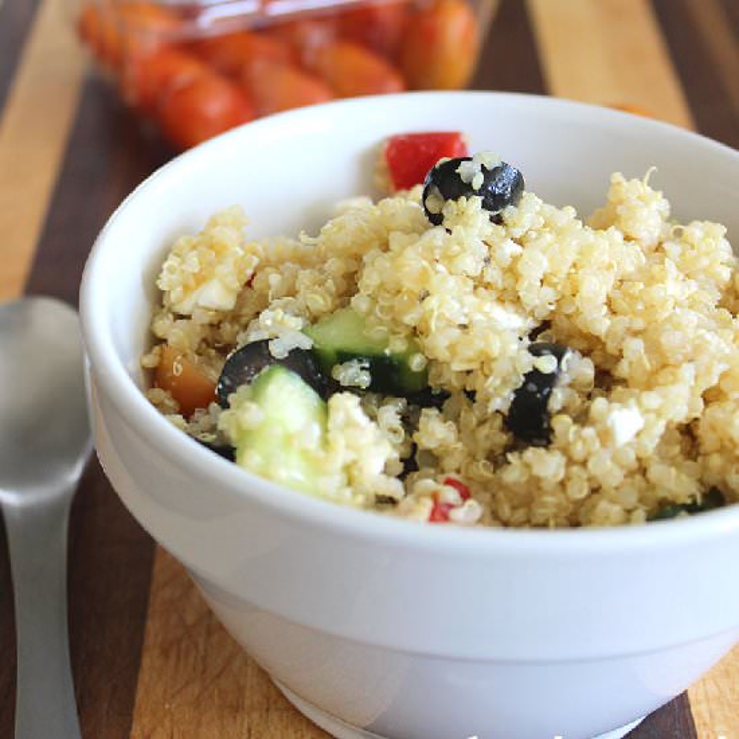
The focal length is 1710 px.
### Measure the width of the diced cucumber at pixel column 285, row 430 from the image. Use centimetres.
1.4 centimeters

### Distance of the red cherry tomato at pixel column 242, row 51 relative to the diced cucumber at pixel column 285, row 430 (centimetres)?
21.6 centimeters

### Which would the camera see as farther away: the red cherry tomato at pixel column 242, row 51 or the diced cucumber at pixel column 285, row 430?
the red cherry tomato

